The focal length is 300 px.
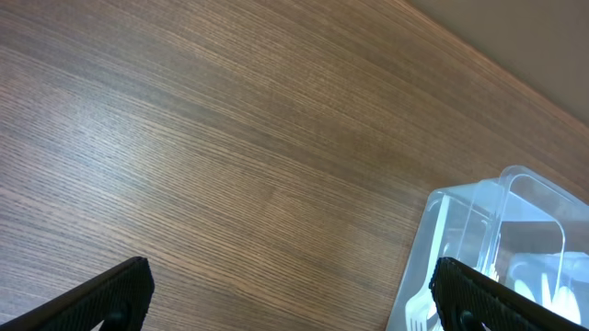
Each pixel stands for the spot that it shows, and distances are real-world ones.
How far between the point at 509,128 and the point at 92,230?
0.476 meters

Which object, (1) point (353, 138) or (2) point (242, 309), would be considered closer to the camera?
(2) point (242, 309)

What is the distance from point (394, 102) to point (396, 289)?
202 mm

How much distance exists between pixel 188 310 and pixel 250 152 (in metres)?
0.146

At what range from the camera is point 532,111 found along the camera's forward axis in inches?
15.87

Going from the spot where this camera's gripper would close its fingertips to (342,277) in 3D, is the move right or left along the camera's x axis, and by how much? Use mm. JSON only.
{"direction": "right", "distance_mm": 47}

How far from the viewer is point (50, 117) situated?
0.238m

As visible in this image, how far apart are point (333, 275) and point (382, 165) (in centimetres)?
12.5

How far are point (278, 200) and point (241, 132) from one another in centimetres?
7.3

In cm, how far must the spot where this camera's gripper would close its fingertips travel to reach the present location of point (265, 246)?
18.5

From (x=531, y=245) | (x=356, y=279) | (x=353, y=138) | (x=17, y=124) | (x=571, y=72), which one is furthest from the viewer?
(x=571, y=72)

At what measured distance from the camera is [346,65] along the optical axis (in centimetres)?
32.6

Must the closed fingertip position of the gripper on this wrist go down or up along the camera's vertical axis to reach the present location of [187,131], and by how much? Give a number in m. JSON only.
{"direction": "up", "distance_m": 0.066}

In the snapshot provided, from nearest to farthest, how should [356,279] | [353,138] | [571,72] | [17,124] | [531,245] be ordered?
1. [17,124]
2. [356,279]
3. [353,138]
4. [531,245]
5. [571,72]

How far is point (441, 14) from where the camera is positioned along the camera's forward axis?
1.212 feet

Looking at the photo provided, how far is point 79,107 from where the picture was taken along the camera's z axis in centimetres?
24.5

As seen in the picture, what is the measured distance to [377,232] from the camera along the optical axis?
0.309 metres

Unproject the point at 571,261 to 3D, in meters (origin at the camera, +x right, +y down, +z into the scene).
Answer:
(0.275, 0.095, 0.295)

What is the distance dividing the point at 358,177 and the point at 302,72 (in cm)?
12.4

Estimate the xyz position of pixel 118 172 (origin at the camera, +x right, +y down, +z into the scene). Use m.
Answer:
(-0.147, 0.005, 0.246)

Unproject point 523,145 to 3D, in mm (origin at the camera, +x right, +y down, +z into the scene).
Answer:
(300, -27, 389)

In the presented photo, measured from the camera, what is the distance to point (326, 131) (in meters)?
0.308

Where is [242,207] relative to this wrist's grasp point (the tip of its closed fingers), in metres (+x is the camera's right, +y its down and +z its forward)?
(-0.047, 0.003, 0.177)

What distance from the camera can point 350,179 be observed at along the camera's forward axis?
308mm

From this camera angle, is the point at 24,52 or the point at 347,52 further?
the point at 347,52

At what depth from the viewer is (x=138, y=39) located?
10.47 inches

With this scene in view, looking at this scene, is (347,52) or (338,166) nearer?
(338,166)
